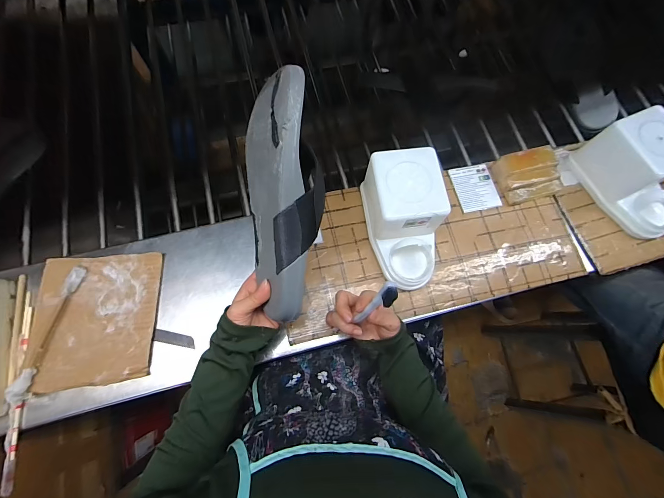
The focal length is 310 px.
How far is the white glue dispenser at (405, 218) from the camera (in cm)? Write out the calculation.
Opposite edges: (392, 150), (418, 289)
Physical size parallel to the image plane ≈ 21.3 cm
Apparent size = √((418 − 392)² + (289 − 150)²) = 141 px
Depth = focal length × physical size / apparent size = 310 × 21.3 / 141 = 46.8 cm
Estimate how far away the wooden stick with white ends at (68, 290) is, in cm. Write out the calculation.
Opposite edges: (85, 266), (9, 407)
Physical size parallel to the image plane ≈ 22.7 cm
Apparent size = √((85 − 9)² + (407 − 266)²) = 160 px
Depth = focal length × physical size / apparent size = 310 × 22.7 / 160 = 44.0 cm
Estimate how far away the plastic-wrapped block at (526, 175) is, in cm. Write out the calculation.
Opposite edges: (493, 179), (558, 160)
Physical size parallel to the image plane ≈ 11.8 cm
Apparent size = √((558 − 493)² + (179 − 160)²) = 68 px
Depth = focal length × physical size / apparent size = 310 × 11.8 / 68 = 53.8 cm
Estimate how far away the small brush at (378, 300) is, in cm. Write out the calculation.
Opposite edges: (393, 282), (356, 324)
Physical size parallel to the image plane ≈ 6.4 cm
Apparent size = √((393 − 356)² + (324 − 282)²) = 56 px
Depth = focal length × physical size / apparent size = 310 × 6.4 / 56 = 35.4 cm
